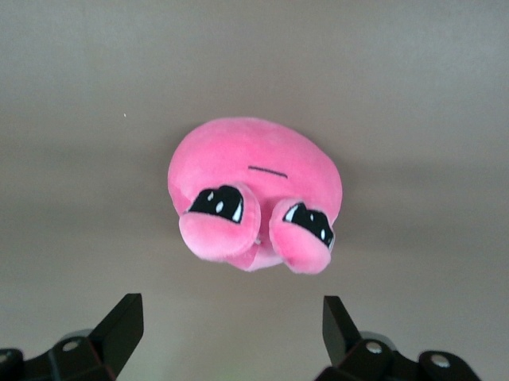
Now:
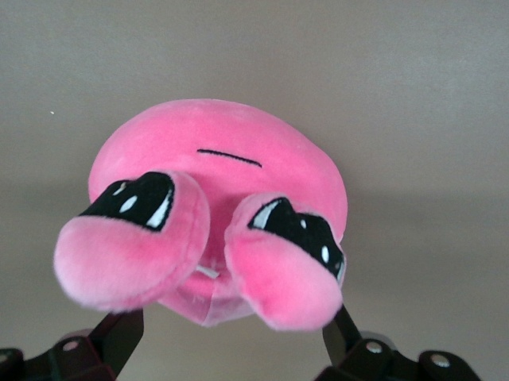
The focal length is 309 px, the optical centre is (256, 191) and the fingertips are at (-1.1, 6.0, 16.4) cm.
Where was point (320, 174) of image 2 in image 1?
[324, 178]
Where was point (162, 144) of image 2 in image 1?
[226, 162]
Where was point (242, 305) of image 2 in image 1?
[274, 259]
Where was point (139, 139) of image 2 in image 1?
[209, 157]
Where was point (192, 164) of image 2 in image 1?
[246, 177]
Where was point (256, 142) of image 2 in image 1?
[284, 160]
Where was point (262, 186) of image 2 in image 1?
[288, 191]
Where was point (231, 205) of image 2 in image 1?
[271, 204]
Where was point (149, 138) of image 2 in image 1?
[217, 157]
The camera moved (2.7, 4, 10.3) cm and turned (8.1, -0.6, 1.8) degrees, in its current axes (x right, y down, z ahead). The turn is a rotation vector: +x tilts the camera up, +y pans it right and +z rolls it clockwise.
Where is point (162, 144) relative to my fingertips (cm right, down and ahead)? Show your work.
Same point in image 1: (226, 162)
Lens distortion: small
With the camera's turn undone = (226, 162) rotated by (-8.1, 0.6, -1.8) degrees = (229, 207)
Disparity in x = 229 - 162 = 67 px
Pixels from centre = 229 - 256 = -27 px
Depth = (focal length × move right - pixels from centre × move ahead) / disparity = (309 × 2.7 - (-27) × 10.3) / 67 = (834.3 - (-278.1)) / 67 = 1112.4 / 67 = 16.6 cm
Right of the camera = (x - centre x) × depth / focal length = (162 - 256) × 16.6 / 309 = -5.0 cm
Down from the camera = (y - centre y) × depth / focal length = (144 - 191) × 16.6 / 309 = -2.5 cm
Offset = (right, down, depth) - fingertips = (-5.0, -2.5, 16.6) - (-1.1, 6.0, 16.4) = (-3.9, -8.5, 0.2) cm
Between the fingers? no
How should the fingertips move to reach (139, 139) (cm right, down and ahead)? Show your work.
Same point in image 1: (209, 157)
Lens distortion: small
With the camera's turn undone = (209, 157) rotated by (-8.1, 0.6, -1.8) degrees = (212, 202)
Disparity in x = 212 - 139 = 73 px
Pixels from centre = 212 - 256 = -44 px
Depth = (focal length × move right - pixels from centre × move ahead) / disparity = (309 × 2.7 - (-44) × 10.3) / 73 = (834.3 - (-453.2)) / 73 = 1287.5 / 73 = 17.6 cm
Right of the camera = (x - centre x) × depth / focal length = (139 - 256) × 17.6 / 309 = -6.7 cm
Down from the camera = (y - centre y) × depth / focal length = (139 - 191) × 17.6 / 309 = -3.0 cm
Offset = (right, down, depth) - fingertips = (-6.7, -3.0, 17.6) - (-1.1, 6.0, 16.4) = (-5.6, -9.0, 1.2) cm
Between the fingers? no
